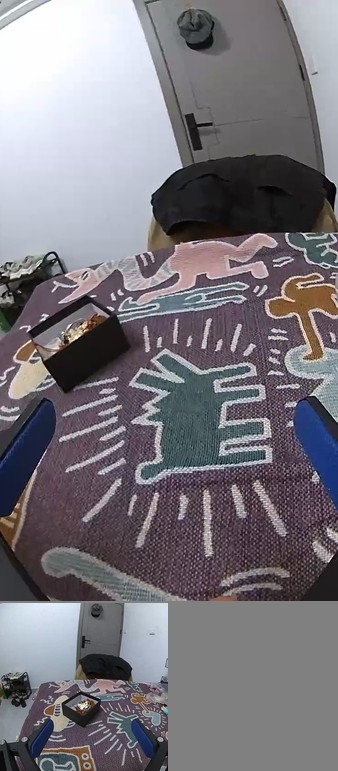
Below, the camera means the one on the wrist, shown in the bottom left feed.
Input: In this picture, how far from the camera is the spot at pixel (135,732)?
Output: 87 millimetres
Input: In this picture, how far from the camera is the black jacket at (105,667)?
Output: 789 millimetres
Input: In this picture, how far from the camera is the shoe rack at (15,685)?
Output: 1498 millimetres
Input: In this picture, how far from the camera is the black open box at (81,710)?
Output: 335 millimetres
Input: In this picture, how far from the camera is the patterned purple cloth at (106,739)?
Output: 256 millimetres
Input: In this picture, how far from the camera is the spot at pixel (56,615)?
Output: 1273 millimetres
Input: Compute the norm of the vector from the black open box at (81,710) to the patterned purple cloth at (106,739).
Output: 140 millimetres
